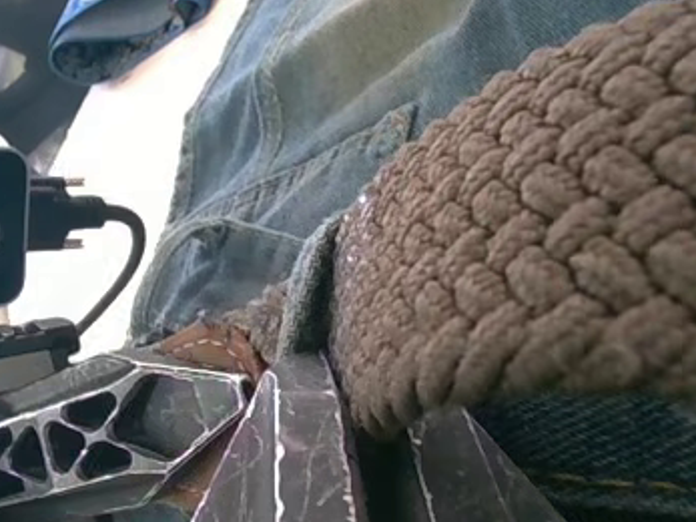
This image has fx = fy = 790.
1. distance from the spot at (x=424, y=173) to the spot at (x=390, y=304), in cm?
~1.4 cm.
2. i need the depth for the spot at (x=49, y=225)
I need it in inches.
~8.2 in.
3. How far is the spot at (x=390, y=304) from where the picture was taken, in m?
~0.072 m.
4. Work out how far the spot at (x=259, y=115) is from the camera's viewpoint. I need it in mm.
~320 mm.
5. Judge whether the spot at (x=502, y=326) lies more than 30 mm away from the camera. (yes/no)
Yes.
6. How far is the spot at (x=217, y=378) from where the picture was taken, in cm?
~12.6 cm.
